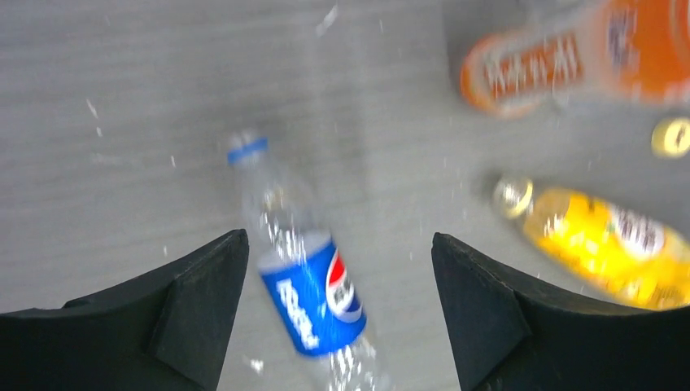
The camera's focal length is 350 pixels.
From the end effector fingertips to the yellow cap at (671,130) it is 33.7 cm.
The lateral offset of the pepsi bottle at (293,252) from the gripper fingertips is 3.2 cm to the left.
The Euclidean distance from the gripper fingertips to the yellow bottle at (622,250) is 25.0 cm.
